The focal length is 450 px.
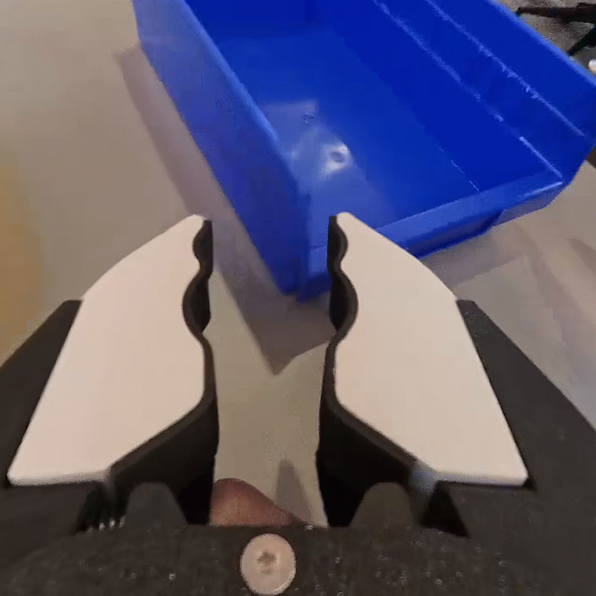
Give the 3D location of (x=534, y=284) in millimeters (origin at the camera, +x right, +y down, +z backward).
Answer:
(157, -13, -311)

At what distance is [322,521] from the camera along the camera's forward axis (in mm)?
214

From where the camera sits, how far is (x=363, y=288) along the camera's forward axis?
9.8cm

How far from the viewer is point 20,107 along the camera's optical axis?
290 mm

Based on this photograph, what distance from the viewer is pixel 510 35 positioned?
28.3 centimetres

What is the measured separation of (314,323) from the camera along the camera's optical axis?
26.1 centimetres

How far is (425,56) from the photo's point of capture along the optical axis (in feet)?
1.104

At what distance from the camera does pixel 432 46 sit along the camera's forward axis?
33.1 cm

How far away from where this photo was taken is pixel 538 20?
2049 mm

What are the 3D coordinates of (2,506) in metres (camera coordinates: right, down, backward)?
(-0.039, 0.026, -0.059)

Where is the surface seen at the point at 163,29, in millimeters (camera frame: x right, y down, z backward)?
(-87, -173, -263)

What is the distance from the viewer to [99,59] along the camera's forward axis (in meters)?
0.330
